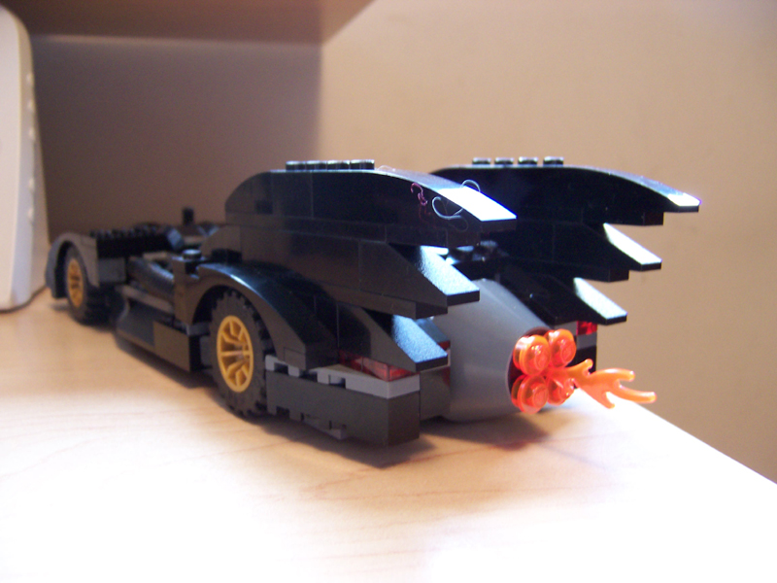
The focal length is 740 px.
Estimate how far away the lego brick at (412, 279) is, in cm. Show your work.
Edge pixels: (360, 264), (478, 288)
Real span ≈ 2.2 cm
Apparent span = √((478 - 360)² + (288 - 264)²) = 120 px
Depth = focal length · real span / apparent span = 740 · 2.2 / 120 = 13.6 cm
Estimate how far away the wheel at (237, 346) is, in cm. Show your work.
Edge pixels: (241, 294), (241, 415)
Real span ≈ 2.9 cm
Apparent span = 415 - 294 = 121 px
Depth = focal length · real span / apparent span = 740 · 2.9 / 121 = 17.7 cm
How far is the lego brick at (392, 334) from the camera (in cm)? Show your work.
Edge pixels: (340, 324), (446, 356)
Real span ≈ 2.1 cm
Apparent span = √((446 - 340)² + (356 - 324)²) = 111 px
Depth = focal length · real span / apparent span = 740 · 2.1 / 111 = 14.0 cm
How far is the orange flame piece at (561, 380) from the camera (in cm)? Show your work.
Edge pixels: (511, 401), (654, 393)
Real span ≈ 2.7 cm
Apparent span = √((654 - 511)² + (401 - 393)²) = 143 px
Depth = focal length · real span / apparent span = 740 · 2.7 / 143 = 14.0 cm
